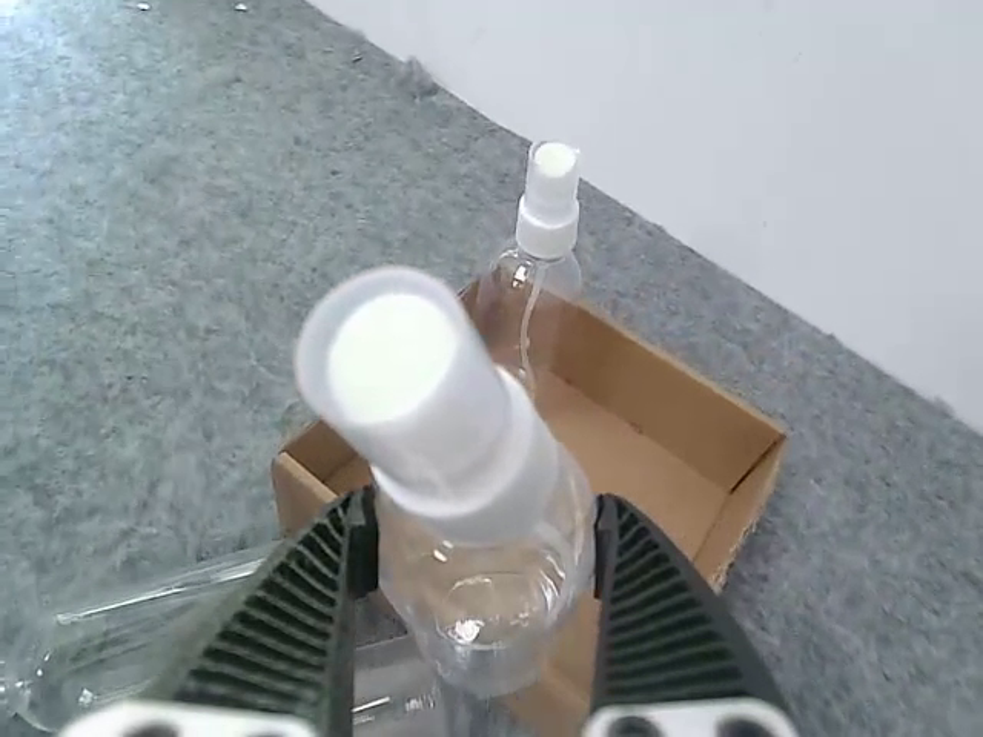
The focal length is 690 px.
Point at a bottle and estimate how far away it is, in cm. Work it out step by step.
Position in the image: (530, 283)
Endpoints: (501, 251), (581, 283)
Apparent size = √((581 - 501)² + (283 - 251)²) = 86 px
True size ≈ 3.6 cm
Distance = focal length × true size / apparent size = 690 × 3.6 / 86 = 28.9 cm
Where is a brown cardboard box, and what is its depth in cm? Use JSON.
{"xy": [656, 436], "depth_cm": 35.0}
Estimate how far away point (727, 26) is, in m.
0.369
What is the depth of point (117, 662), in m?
0.250
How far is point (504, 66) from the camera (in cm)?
47.4
